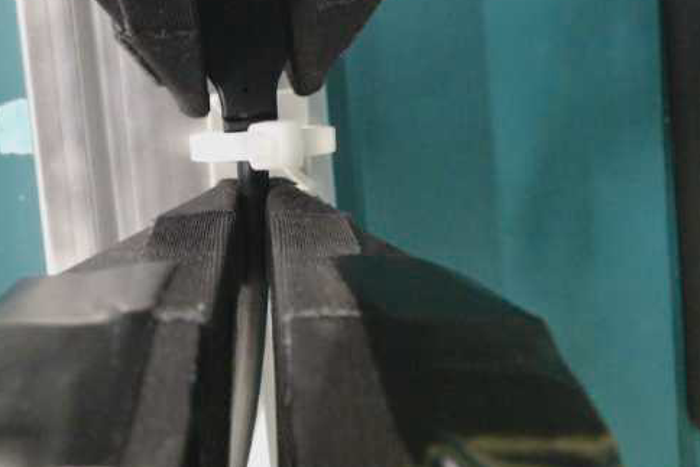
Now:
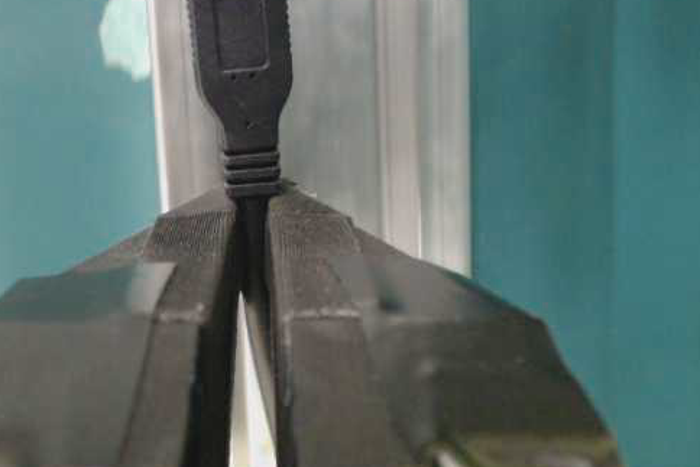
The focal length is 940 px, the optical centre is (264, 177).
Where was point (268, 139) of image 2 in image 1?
moved
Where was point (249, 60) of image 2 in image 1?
moved
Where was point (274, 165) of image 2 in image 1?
moved
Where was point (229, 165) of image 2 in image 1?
moved
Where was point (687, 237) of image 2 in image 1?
out of view
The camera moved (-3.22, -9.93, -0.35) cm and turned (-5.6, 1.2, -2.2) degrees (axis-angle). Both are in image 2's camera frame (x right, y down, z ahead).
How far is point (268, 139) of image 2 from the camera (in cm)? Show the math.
In image 1: it moved, so can't triangulate
Depth by eye ≈ 14.9 cm
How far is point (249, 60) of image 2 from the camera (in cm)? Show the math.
In image 1: it moved, so can't triangulate
Depth by eye ≈ 14.5 cm
